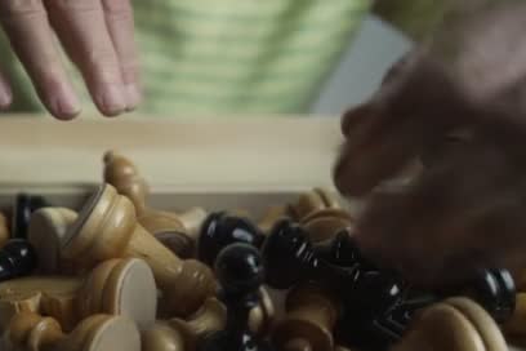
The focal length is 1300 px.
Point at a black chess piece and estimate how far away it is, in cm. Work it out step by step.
Location: (347, 283)
Opposite edges: (268, 235), (401, 323)
Size in pixels = sqrt((401 - 268)^2 + (323 - 235)^2) = 159 px
True size: about 7.0 cm
Depth = focal length * true size / size in pixels = 1300 * 7.0 / 159 = 57.2 cm
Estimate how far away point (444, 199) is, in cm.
47.1
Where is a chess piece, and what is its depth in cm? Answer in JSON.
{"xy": [90, 293], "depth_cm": 55.2}
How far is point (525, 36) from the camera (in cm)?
46.2
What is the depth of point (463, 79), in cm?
45.6
